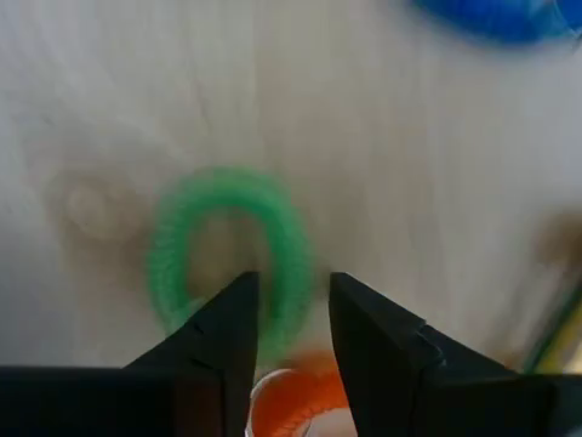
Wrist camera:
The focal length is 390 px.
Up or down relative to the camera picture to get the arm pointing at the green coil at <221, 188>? up
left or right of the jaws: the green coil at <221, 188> left
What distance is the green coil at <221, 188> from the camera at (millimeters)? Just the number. 101
